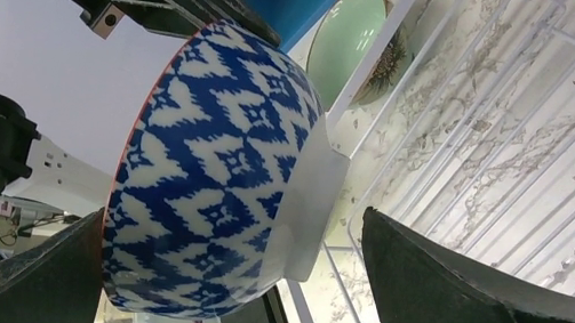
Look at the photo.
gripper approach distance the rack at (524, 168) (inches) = 4.1
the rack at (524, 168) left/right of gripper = right
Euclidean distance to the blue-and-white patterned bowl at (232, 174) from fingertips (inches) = 1.2
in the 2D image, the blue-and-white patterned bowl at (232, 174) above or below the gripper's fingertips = above
